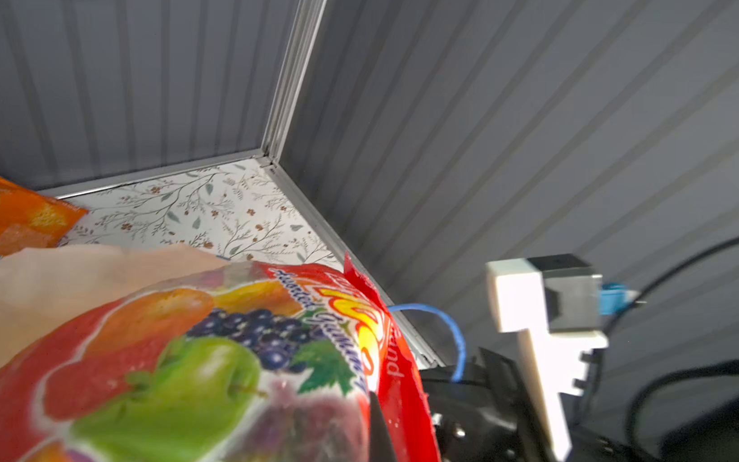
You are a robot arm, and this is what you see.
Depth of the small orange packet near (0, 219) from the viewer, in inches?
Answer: 15.0 inches or so.
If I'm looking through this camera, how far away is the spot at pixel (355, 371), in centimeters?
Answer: Close to 8.1 centimeters.
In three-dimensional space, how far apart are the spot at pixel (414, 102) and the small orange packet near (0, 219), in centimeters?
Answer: I'd say 62.1 centimeters.
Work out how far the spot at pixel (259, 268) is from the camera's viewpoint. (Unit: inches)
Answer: Approximately 4.7 inches.
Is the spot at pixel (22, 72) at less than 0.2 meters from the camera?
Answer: no
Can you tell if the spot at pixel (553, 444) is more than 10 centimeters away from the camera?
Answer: yes
